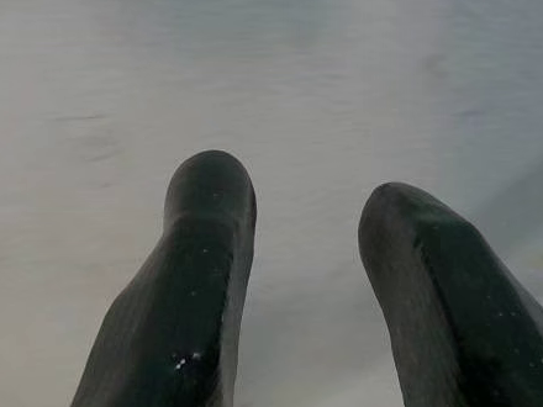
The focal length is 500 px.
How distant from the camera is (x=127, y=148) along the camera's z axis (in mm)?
190

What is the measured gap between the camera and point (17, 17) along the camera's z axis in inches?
5.98

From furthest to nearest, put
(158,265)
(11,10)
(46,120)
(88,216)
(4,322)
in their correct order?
(4,322)
(88,216)
(46,120)
(11,10)
(158,265)

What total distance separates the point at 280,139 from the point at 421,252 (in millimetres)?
121

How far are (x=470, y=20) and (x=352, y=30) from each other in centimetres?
3.8

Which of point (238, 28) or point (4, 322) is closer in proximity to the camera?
point (238, 28)

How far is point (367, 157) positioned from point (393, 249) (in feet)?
0.371

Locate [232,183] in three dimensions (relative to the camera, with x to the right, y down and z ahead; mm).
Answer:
(-7, -4, 91)

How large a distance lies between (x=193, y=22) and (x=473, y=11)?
8.9cm

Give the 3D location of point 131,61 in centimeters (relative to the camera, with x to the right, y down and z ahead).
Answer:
(-4.7, -4.7, 16.4)

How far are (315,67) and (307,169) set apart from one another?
0.045m

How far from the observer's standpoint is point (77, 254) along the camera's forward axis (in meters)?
0.234

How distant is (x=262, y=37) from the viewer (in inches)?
6.27

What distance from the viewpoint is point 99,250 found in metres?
0.231

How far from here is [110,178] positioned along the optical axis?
0.200 m

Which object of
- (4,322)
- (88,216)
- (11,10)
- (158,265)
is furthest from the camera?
(4,322)

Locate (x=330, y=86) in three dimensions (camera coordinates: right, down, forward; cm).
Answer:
(2.1, -4.1, 17.3)

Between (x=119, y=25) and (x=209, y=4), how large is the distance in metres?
0.030

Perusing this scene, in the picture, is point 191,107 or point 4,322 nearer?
point 191,107

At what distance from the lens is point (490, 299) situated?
2.50 inches

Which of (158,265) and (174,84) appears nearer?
(158,265)

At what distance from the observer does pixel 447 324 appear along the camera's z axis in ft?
0.209

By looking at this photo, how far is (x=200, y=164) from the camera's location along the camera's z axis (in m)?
0.096
